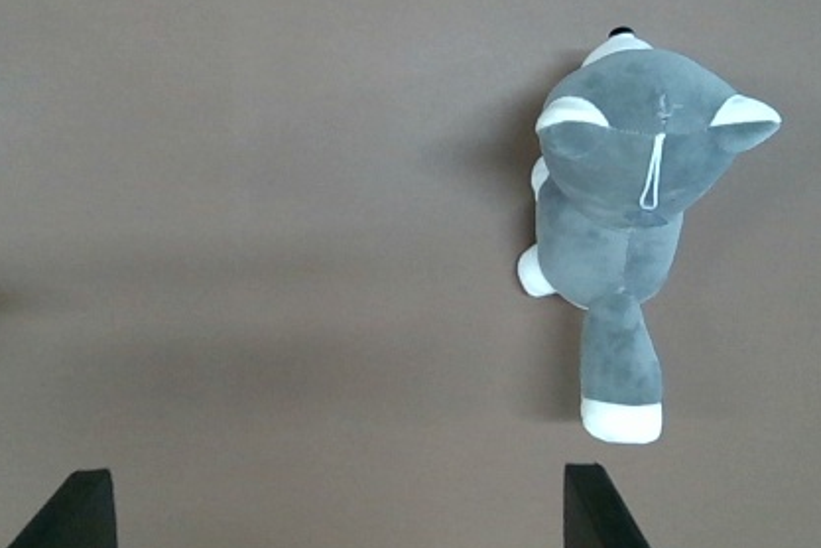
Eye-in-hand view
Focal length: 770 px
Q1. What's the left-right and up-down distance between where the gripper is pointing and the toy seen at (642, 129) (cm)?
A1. To center the toy seen at (642, 129) on the tool axis, the gripper moves 15.9cm to the right and 6.8cm up.

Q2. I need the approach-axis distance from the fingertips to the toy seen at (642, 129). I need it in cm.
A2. The along-axis distance from the fingertips to the toy seen at (642, 129) works out to 28.3cm.

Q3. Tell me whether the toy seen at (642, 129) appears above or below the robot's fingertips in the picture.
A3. In the picture, the toy seen at (642, 129) is above the robot's fingertips.

